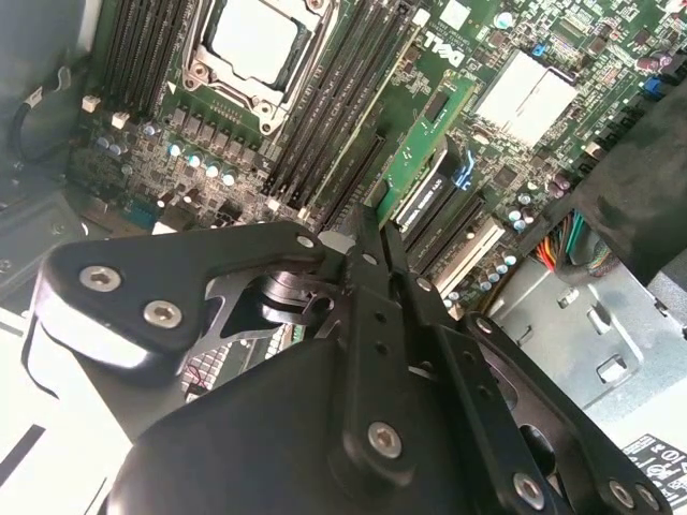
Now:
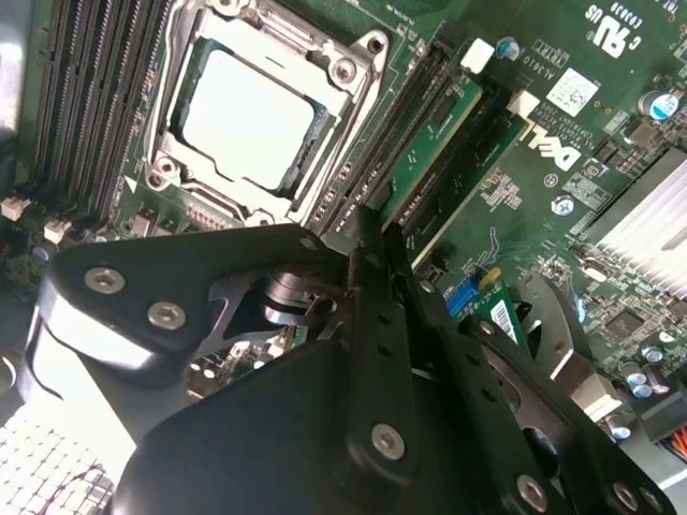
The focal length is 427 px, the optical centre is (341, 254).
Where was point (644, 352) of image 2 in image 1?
[519, 198]
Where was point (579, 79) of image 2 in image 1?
[458, 5]
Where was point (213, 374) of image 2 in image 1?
hidden
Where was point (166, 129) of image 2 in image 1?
[200, 43]
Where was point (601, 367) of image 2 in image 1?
[494, 212]
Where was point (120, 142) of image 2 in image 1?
[166, 55]
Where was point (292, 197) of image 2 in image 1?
[283, 91]
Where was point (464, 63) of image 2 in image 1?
out of view
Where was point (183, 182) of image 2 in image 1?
[210, 82]
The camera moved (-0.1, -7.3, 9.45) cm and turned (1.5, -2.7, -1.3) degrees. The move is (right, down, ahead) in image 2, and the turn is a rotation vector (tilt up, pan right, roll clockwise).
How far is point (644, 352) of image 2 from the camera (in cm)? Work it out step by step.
Same point in image 1: (519, 198)
Lens distortion: small
Without the rotation = (519, 198) rotated by (-1.5, 2.7, 1.3) degrees = (544, 213)
Parallax in y = 213 - 352 = -139 px
Pixels from centre = 213 - 254 = -41 px
Depth = (focal length * move down - pixels from centre * move ahead) / parallax = (427 * (-7.3) - (-41) * 9.45) / (-139) = (-3117.1 - (-387.45)) / (-139) = -2729.65 / (-139) = 19.6 cm
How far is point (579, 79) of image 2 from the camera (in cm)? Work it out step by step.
Same point in image 1: (458, 5)
Lens distortion: small
Without the rotation = (458, 5) rotated by (-1.5, 2.7, 1.3) degrees = (484, 19)
Parallax in x = 484 - 579 = -95 px
Pixels from centre = 484 - 341 = 143 px
Depth = (focal length * move right - pixels from centre * move ahead) / parallax = (427 * (-0.1) - 143 * 9.45) / (-95) = (-42.7 - 1351.35) / (-95) = -1394.05 / (-95) = 14.7 cm
